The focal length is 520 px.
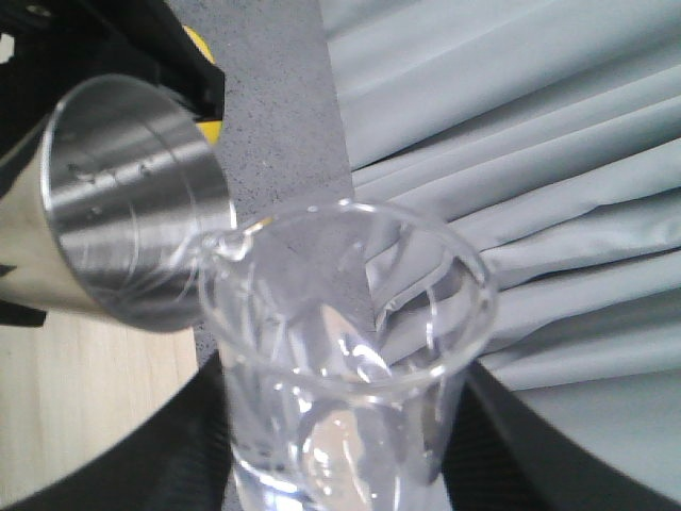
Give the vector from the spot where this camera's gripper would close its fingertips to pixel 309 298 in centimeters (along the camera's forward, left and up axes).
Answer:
(2.3, 1.0, 1.7)

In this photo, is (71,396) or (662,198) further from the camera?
(662,198)

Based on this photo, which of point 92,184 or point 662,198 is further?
point 662,198

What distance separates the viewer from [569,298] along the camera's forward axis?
502mm

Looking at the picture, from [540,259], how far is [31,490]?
448 millimetres

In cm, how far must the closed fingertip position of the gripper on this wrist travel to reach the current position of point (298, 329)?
2.6

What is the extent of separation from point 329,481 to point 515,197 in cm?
51.7

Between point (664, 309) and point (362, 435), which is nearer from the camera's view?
point (362, 435)

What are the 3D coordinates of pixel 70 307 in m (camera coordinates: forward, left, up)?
(0.087, 0.045, -0.010)

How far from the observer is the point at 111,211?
11.2cm

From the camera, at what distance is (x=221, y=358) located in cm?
10.5

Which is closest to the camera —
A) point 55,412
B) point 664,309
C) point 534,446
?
point 534,446

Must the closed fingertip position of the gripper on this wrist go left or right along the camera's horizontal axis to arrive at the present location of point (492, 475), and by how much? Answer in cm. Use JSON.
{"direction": "right", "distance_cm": 2.2}

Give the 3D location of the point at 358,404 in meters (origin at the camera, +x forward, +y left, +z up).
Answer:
(0.086, -0.002, -0.026)

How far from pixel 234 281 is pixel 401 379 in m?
0.040

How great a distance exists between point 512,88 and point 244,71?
29.8cm

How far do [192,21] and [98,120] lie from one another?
37.6cm

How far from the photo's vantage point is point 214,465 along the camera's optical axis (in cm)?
9.1

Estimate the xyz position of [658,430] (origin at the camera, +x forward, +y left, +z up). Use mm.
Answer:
(480, -286, -170)

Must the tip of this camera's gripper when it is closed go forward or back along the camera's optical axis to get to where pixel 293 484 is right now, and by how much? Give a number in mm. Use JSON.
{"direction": "back", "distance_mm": 22}

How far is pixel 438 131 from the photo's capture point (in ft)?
2.058

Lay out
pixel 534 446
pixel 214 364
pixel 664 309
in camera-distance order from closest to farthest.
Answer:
1. pixel 534 446
2. pixel 214 364
3. pixel 664 309

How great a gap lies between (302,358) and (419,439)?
47 mm

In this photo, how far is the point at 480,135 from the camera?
1.980 feet

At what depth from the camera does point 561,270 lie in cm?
52.6

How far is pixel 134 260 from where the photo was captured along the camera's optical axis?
0.113 m

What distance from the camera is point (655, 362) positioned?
1.544 feet
